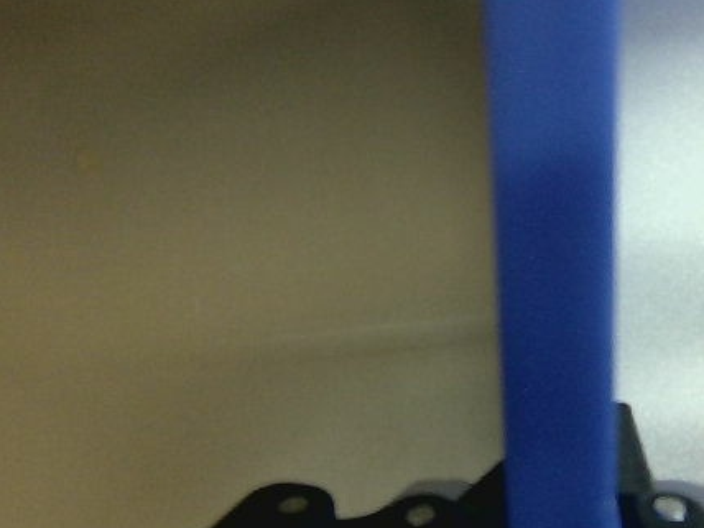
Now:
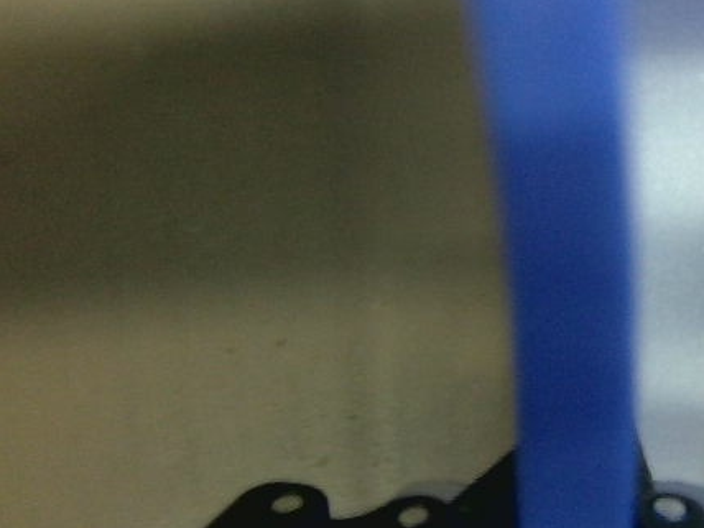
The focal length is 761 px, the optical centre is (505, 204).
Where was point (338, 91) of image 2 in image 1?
out of view
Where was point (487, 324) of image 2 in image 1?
out of view
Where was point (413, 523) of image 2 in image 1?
on the gripper
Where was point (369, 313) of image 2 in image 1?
out of view
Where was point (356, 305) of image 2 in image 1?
out of view
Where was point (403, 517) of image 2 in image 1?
on the gripper
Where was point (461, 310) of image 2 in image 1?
out of view
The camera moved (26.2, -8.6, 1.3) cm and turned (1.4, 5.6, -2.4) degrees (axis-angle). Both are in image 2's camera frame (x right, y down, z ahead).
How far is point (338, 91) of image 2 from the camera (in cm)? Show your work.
Same point in image 1: out of view, so can't triangulate
Estimated depth ≈ 26.3 cm
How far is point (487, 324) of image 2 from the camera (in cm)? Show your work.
Same point in image 1: out of view, so can't triangulate
Estimated depth ≈ 29.0 cm
